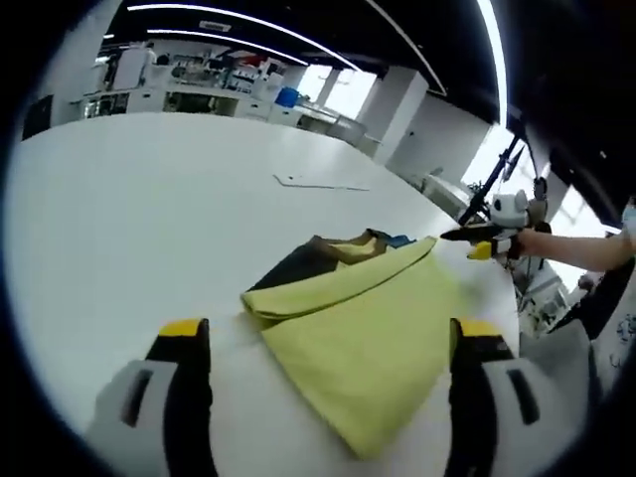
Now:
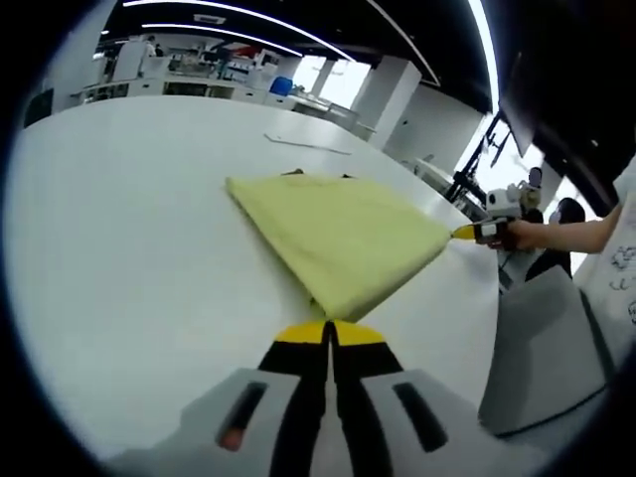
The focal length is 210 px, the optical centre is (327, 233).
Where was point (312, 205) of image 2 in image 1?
[348, 315]
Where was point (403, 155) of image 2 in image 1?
[410, 167]
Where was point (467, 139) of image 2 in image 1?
[474, 150]
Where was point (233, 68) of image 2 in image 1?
[238, 76]
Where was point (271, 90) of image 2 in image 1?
[277, 102]
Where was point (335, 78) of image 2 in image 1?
[341, 87]
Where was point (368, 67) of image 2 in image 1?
[374, 76]
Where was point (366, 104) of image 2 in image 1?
[372, 115]
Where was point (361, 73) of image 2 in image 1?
[367, 82]
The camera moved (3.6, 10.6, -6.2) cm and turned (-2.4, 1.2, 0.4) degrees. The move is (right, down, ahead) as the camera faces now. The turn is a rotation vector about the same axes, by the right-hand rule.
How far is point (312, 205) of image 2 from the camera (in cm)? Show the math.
Match in image 1: (348, 315)
Lens distortion: small
Corrected for the turn = (348, 315) rotated by (2.4, -1.2, -0.4) degrees = (344, 305)
Parallax in y = 305 - 205 = 100 px
Pixels from centre = 305 - 233 = 72 px
Depth = (focal length * move down - pixels from centre * move ahead) / parallax = (210 * 10.6 - 72 * (-6.2)) / 100 = (2226 - (-446.4)) / 100 = 2672.4 / 100 = 26.7 cm
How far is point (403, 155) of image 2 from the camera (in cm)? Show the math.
Match in image 1: (410, 167)
Lens distortion: too large to triangulate
Depth ≈ 489.1 cm
